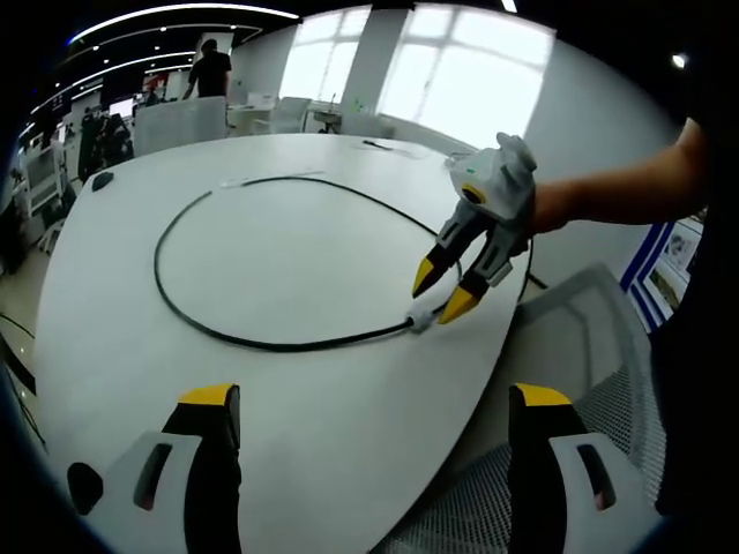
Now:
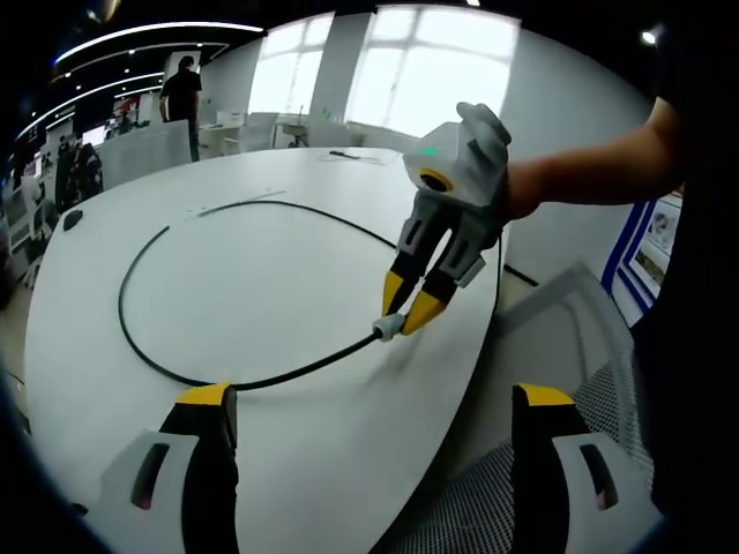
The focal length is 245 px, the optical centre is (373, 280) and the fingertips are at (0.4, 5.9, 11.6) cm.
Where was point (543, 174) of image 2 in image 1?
[572, 194]
